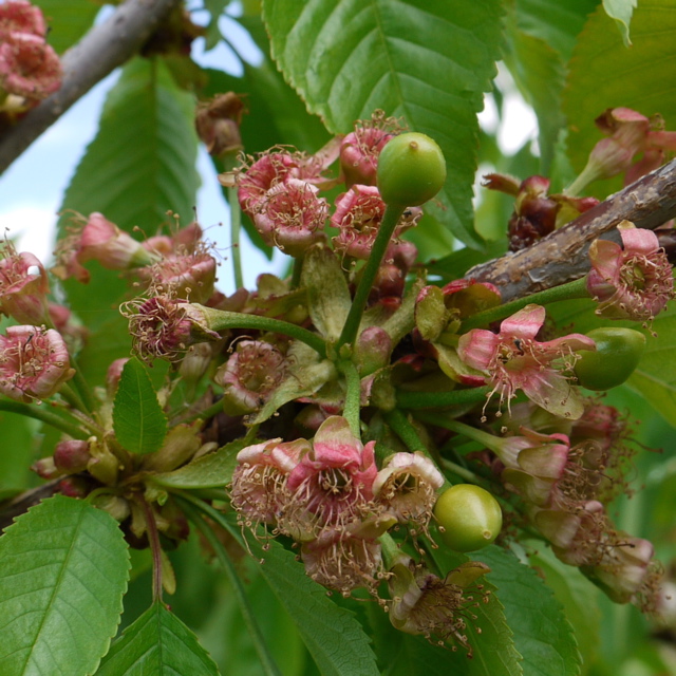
To fit around the cluster of spent blossoms at <335, 500>, the fingers should spread 24 mm.
The real-world width of the pink flower at <526, 361> is close to 16 mm.
The photo places the green unripe cherry at <410, 170> at a depth of 142 mm.
The estimated distance from the pink flower at <526, 361> to the green unripe cherry at <410, 170> is 29 mm.
From the viewpoint of this photo, the cluster of spent blossoms at <335, 500> is 145 mm away.
